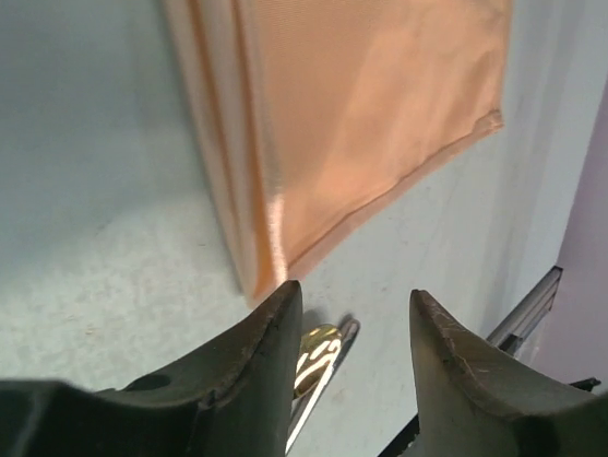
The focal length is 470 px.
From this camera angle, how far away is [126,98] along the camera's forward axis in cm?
14.2

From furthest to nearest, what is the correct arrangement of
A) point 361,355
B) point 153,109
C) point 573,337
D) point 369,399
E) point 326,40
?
point 573,337, point 369,399, point 361,355, point 326,40, point 153,109

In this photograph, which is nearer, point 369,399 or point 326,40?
point 326,40

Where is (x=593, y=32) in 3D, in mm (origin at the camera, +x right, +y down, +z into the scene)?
(306, -208, 466)

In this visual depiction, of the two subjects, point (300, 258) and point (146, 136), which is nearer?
point (146, 136)

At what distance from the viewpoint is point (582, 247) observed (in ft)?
2.308

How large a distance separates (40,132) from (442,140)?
0.718ft

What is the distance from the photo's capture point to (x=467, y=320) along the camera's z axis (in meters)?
0.443

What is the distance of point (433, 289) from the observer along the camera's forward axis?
0.352 meters

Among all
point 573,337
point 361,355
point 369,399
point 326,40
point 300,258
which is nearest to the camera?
point 326,40

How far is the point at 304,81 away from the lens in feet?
0.613

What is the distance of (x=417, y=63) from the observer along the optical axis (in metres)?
0.240

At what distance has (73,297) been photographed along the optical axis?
14.8 centimetres

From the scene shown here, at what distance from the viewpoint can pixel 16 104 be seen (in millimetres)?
123

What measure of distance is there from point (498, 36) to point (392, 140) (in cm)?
12.2

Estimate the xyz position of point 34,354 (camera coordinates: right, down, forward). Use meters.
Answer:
(-0.078, 0.037, 0.145)

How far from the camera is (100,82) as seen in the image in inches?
5.34

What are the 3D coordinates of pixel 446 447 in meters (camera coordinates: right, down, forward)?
(0.025, 0.039, 0.079)

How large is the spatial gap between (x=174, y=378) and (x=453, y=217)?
294 millimetres

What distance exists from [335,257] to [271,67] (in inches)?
4.18

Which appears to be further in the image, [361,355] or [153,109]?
[361,355]

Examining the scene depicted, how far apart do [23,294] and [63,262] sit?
0.013m

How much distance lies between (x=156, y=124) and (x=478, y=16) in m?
0.212
